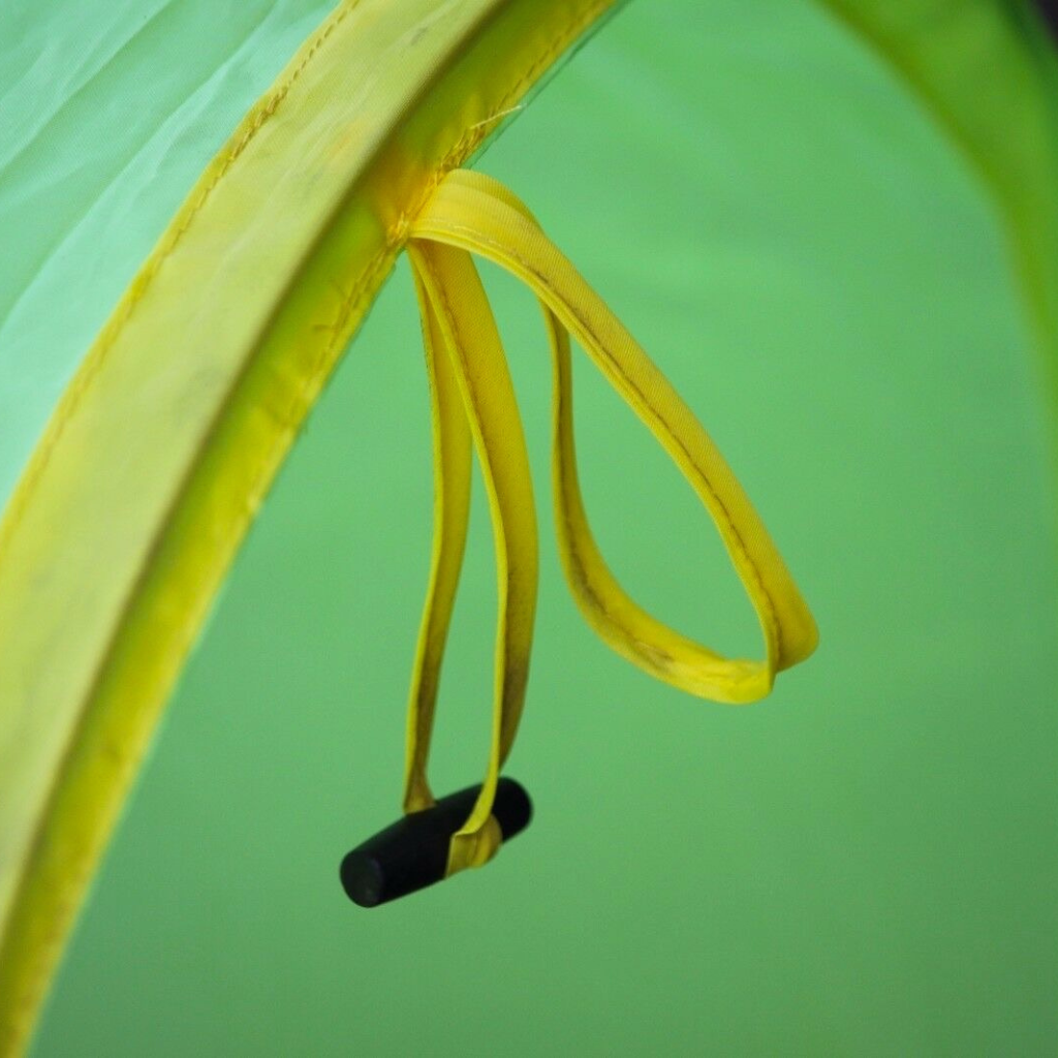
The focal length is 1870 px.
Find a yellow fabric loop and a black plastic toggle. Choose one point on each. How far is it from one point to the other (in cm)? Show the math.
Yellow fabric loop: at (511, 522), depth: about 26.3 cm
Black plastic toggle: at (426, 845), depth: about 27.3 cm
Gap across the image: about 4.9 cm
Depth gap = 27.3 - 26.3 = 1.0 cm
Distance = sqrt(gap across the image^2 + depth gap^2) = sqrt(4.9^2 + 1.0^2) = 5.0 cm
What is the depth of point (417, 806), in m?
0.280
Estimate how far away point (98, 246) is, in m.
0.240
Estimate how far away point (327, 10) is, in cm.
25.7
